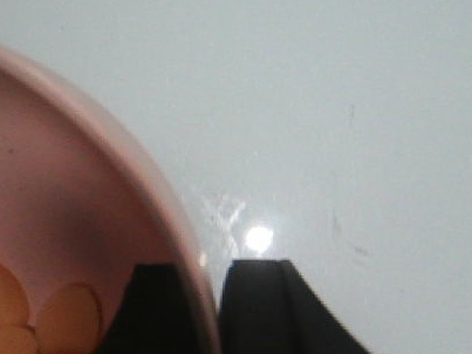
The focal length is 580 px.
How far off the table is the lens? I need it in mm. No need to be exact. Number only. 309
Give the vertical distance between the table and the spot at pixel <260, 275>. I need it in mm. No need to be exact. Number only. 207
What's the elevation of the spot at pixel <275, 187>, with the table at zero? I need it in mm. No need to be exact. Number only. 0
